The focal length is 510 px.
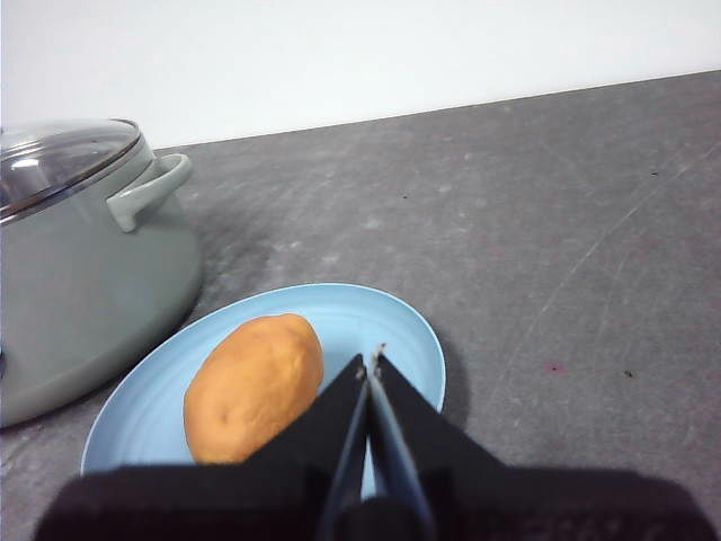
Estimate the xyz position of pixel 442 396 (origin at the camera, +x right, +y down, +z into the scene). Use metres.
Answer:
(0.037, 0.065, 0.260)

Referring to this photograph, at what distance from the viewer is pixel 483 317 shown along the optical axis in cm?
33.5

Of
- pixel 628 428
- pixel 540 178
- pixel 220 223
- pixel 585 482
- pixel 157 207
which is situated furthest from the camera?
pixel 220 223

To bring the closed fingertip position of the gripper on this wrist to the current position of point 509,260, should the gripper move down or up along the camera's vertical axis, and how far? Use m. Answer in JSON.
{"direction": "up", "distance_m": 0.032}

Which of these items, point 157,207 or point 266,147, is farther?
point 266,147

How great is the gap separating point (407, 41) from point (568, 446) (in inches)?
24.04

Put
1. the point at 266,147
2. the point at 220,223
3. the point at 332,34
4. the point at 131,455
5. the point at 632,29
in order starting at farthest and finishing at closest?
1. the point at 266,147
2. the point at 332,34
3. the point at 632,29
4. the point at 220,223
5. the point at 131,455

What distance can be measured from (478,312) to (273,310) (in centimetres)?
14.5

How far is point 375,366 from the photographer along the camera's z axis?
121mm

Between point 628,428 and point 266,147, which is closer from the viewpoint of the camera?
point 628,428

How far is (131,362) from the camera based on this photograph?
0.35 m

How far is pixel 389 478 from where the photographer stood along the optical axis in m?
0.10

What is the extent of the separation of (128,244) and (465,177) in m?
0.33

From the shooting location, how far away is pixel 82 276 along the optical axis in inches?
12.18

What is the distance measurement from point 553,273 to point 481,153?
0.25 metres

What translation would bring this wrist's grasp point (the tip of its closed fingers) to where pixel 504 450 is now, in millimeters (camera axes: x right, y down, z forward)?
(66, 63, 115)

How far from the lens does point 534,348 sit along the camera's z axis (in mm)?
301

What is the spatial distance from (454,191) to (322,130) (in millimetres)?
347

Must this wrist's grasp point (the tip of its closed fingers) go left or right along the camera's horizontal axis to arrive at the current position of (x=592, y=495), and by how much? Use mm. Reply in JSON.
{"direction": "right", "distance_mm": 24}

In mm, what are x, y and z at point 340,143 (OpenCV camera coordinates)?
(-40, -174, 706)

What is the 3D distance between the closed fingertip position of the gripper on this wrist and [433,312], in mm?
221

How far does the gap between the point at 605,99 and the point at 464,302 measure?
42.3cm

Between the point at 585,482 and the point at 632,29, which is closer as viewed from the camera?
the point at 585,482

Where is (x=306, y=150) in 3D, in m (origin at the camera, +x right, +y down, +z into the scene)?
(-0.088, -0.167, 0.714)

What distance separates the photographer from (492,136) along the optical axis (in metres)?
0.60

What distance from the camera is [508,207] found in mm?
450

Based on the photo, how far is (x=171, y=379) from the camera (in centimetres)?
33.0
